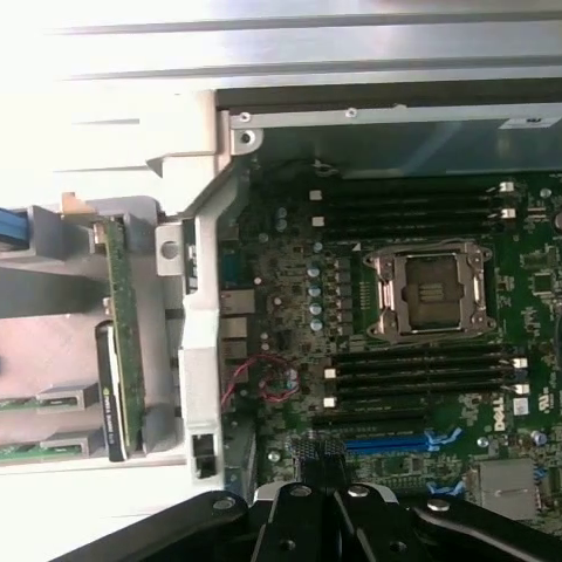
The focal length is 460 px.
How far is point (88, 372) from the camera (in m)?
0.37
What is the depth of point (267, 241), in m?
0.36
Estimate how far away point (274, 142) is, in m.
0.25
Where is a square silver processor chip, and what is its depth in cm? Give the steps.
Pixel: (505, 480)
Edges: (481, 491), (535, 488)
Apparent size = √((535 − 481)² + (491 − 488)²) = 54 px
Physical size ≈ 4.3 cm
Distance from the camera = focal length × physical size / apparent size = 460 × 4.3 / 54 = 36.6 cm
